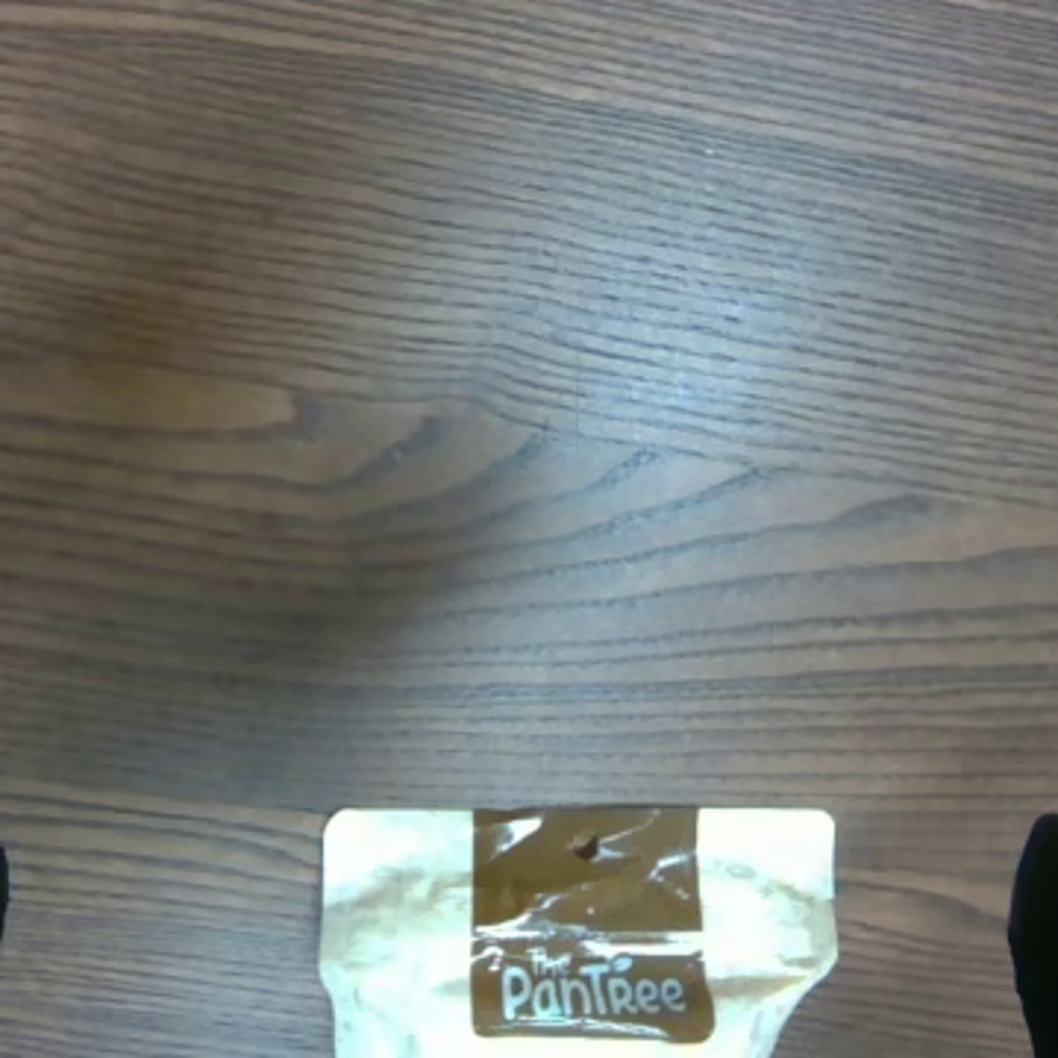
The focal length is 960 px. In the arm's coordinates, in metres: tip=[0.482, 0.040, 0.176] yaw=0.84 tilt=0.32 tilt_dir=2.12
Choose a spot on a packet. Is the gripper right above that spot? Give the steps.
Packet: at (539, 930)
Where the gripper would land: (432, 554)
Offset right in the image ≈ 0.031 m
Offset up in the image ≈ -0.111 m
Image right, in the arm's axes = (cos(yaw), sin(yaw)) = (cos(0.84), sin(0.84)) = (0.667, 0.745)
Image up, in the arm's axes = (-sin(yaw), cos(yaw)) = (-0.745, 0.667)
Move = offset right * image right + offset up * image up = 0.031 * (0.667, 0.745) + (-0.111) * (-0.745, 0.667) = (0.103, -0.051) m
Target = tip + move = (0.482, 0.040) + (0.103, -0.051) = (0.585, -0.011) m
Distance to move = sqrt(0.103^2 + (-0.051)^2) = 0.115 m
Lined up (within 0.02 m)? 0.115 >= 0.02, so no
